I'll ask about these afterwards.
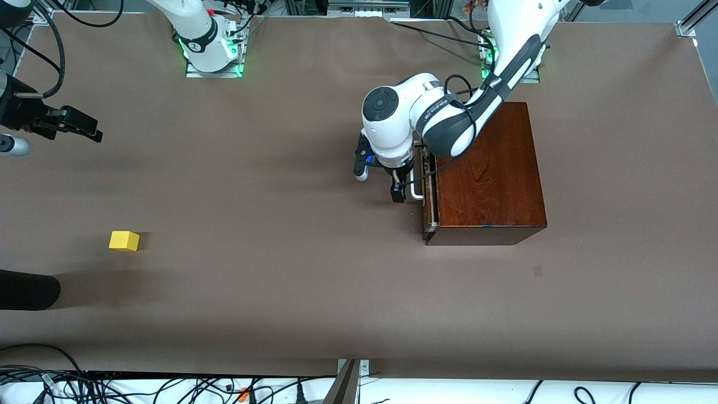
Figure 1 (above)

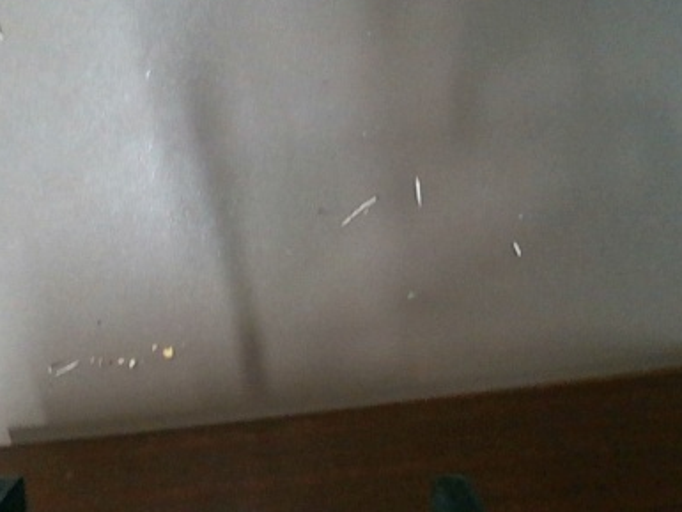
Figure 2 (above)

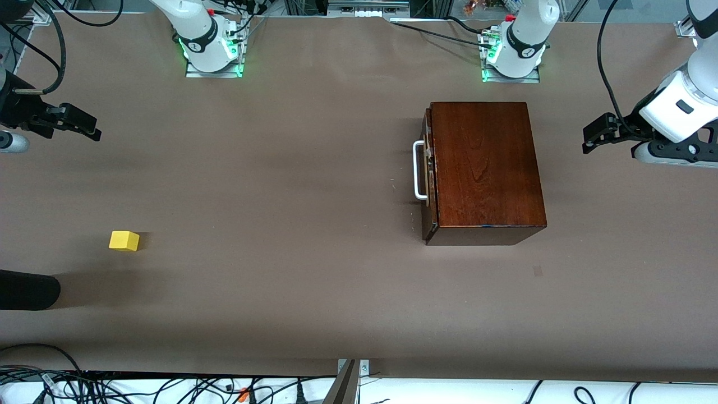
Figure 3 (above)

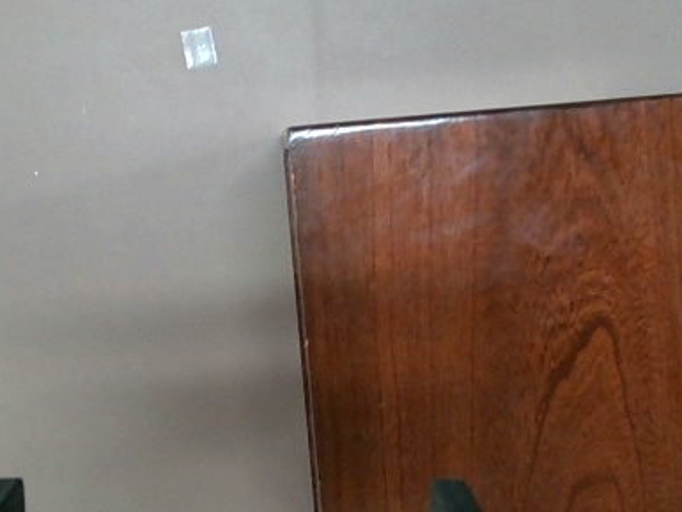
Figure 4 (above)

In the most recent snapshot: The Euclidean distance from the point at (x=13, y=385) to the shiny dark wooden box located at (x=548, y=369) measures 43 centimeters.
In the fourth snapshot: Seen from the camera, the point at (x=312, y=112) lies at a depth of 55 centimeters.
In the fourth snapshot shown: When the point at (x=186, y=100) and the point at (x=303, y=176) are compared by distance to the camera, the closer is the point at (x=303, y=176).
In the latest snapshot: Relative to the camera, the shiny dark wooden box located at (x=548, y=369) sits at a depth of 38 centimeters.
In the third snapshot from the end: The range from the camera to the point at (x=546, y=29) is 25 centimeters.
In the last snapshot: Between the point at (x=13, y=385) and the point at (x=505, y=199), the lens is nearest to the point at (x=505, y=199).
